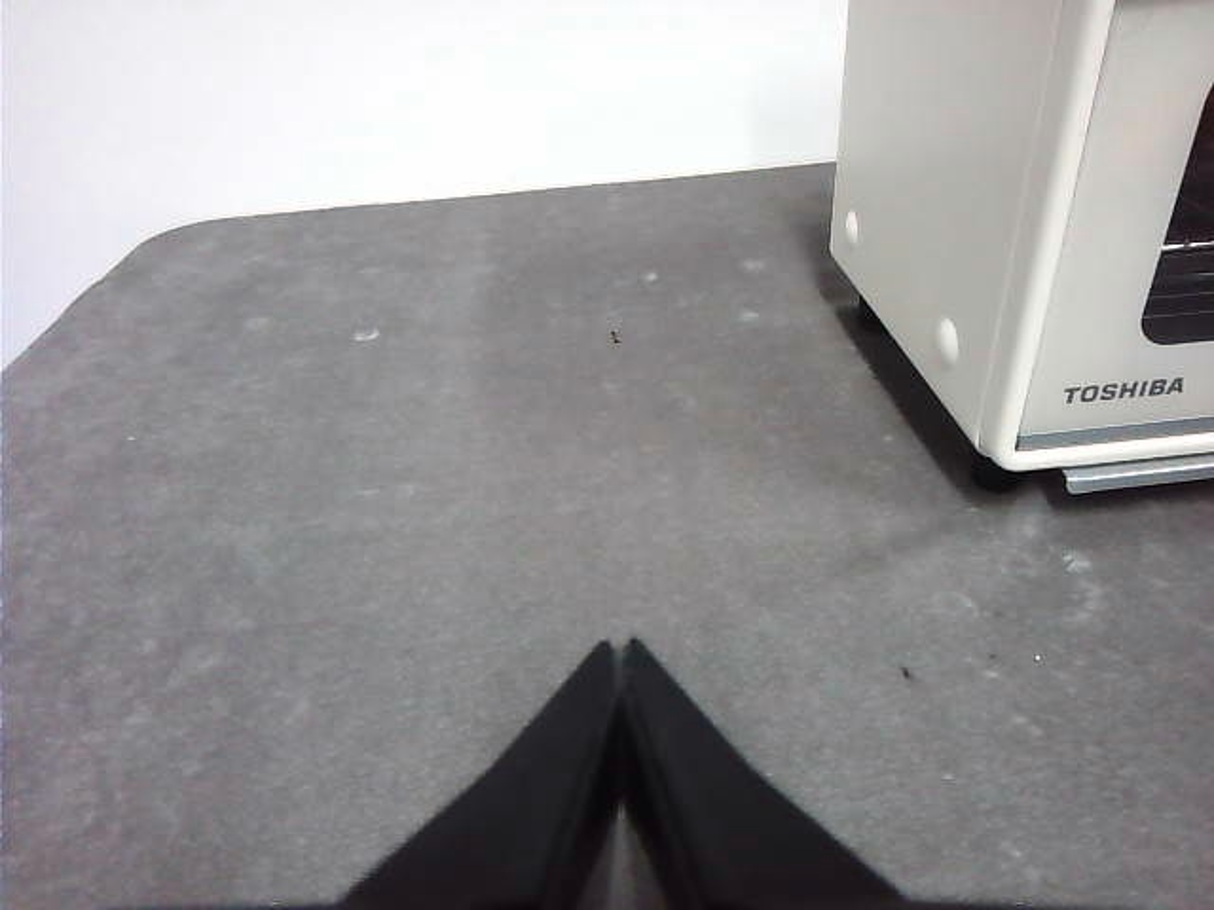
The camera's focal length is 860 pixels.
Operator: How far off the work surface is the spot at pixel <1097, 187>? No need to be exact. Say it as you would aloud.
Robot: Thirteen centimetres.
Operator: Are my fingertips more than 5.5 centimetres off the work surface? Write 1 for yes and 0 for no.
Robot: 1.
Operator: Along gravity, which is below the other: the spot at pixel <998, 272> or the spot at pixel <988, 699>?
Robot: The spot at pixel <988, 699>.
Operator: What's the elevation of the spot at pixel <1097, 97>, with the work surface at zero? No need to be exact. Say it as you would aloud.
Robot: Fifteen centimetres.
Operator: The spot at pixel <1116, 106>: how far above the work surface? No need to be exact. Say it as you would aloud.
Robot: Fifteen centimetres.
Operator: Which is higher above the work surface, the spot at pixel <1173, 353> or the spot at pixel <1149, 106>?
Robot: The spot at pixel <1149, 106>.
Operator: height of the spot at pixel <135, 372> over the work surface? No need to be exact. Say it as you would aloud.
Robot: Zero centimetres.
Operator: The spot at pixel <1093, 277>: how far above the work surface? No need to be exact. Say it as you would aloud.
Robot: Ten centimetres.
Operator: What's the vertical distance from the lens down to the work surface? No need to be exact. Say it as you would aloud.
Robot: Twenty-one centimetres.
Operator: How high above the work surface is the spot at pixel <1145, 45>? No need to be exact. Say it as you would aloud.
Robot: Sixteen centimetres.
